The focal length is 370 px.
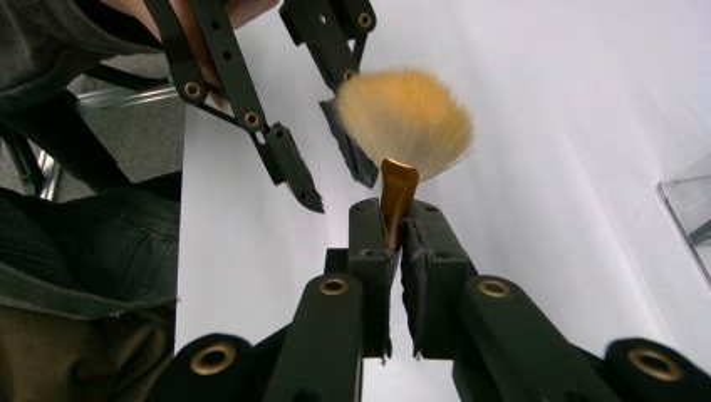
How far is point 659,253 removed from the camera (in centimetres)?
21.3

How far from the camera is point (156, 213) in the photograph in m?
0.368

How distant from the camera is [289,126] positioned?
0.936 feet

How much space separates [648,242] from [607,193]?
0.118 ft

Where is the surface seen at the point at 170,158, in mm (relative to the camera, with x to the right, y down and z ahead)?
(-531, -127, 1046)

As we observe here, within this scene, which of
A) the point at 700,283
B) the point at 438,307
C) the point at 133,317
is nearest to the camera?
the point at 438,307

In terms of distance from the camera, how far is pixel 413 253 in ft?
0.272

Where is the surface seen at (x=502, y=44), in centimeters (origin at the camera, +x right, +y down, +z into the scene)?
(12.1, -12.9, 29.5)

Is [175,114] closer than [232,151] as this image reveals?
No

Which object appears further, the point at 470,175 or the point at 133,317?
the point at 133,317

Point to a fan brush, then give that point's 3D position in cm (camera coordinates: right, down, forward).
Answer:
(406,118), at (1.4, -2.2, 9.7)

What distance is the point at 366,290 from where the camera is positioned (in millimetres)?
77

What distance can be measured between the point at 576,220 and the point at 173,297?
32.7 centimetres

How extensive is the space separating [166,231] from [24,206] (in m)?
0.131

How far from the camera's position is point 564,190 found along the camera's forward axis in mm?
236

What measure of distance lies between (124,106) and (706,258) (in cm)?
136.5

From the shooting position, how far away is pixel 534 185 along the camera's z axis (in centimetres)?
24.1

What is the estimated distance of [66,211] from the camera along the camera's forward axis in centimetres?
37.0
